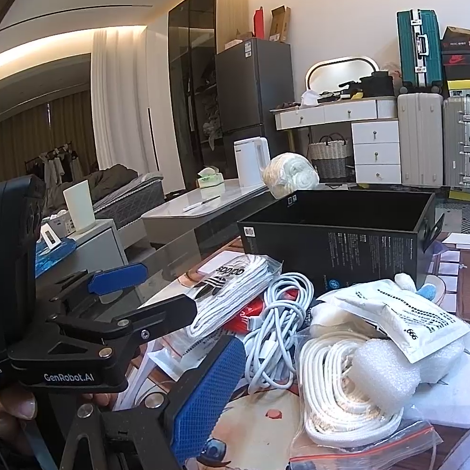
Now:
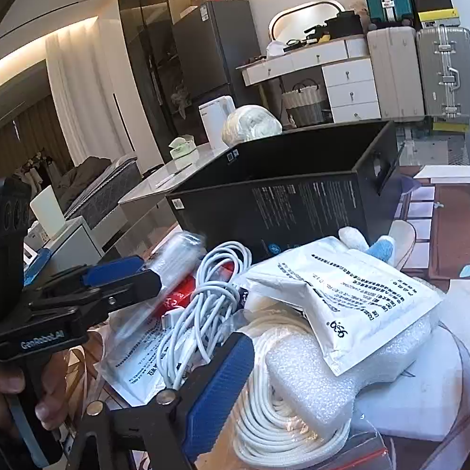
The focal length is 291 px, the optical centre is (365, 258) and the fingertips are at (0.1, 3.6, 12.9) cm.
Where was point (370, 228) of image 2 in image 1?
[418, 277]
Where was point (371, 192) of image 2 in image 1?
[420, 250]
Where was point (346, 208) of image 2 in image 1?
[403, 258]
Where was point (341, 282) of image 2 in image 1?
[403, 310]
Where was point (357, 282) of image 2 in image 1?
[414, 310]
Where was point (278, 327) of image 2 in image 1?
[348, 339]
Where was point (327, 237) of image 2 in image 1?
[384, 279]
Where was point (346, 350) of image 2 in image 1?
[417, 348]
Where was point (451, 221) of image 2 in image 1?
out of view
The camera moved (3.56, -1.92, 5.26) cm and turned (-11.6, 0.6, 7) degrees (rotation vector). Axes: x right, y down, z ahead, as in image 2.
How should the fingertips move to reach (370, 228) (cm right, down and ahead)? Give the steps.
Match in image 1: (418, 277)
Lens distortion: small
With the camera's turn undone = (418, 277) rotated by (11.6, -0.6, -7) degrees = (414, 211)
Parallax in x = 414 - 370 = 44 px
Pixels from centre = 414 - 365 = 49 px
Depth = (focal length * move right - pixels from centre * move ahead) / parallax = (291 * 3.56 - 49 * 5.26) / 44 = (1035.96 - 257.74) / 44 = 778.22 / 44 = 17.7 cm
Right of the camera = (x - centre x) * depth / focal length = (370 - 365) * 17.7 / 291 = 0.3 cm
Down from the camera = (y - centre y) * depth / focal length = (228 - 258) * 17.7 / 291 = -1.8 cm
From the fingertips = (right, down, depth) - fingertips = (0.3, -1.8, 17.7) - (0.1, 3.6, 12.9) = (0.2, -5.4, 4.8) cm
Is that point where the fingertips would close? no
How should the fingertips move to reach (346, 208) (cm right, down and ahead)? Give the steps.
Match in image 1: (403, 258)
Lens distortion: small
With the camera's turn undone = (403, 258) rotated by (11.6, -0.6, -7) degrees = (397, 194)
Parallax in x = 397 - 346 = 51 px
Pixels from centre = 397 - 365 = 32 px
Depth = (focal length * move right - pixels from centre * move ahead) / parallax = (291 * 3.56 - 32 * 5.26) / 51 = (1035.96 - 168.32) / 51 = 867.64 / 51 = 17.0 cm
Right of the camera = (x - centre x) * depth / focal length = (346 - 365) * 17.0 / 291 = -1.1 cm
Down from the camera = (y - centre y) * depth / focal length = (208 - 258) * 17.0 / 291 = -2.9 cm
From the fingertips = (right, down, depth) - fingertips = (-1.1, -2.9, 17.0) - (0.1, 3.6, 12.9) = (-1.2, -6.5, 4.1) cm
Is that point where the fingertips would close? no
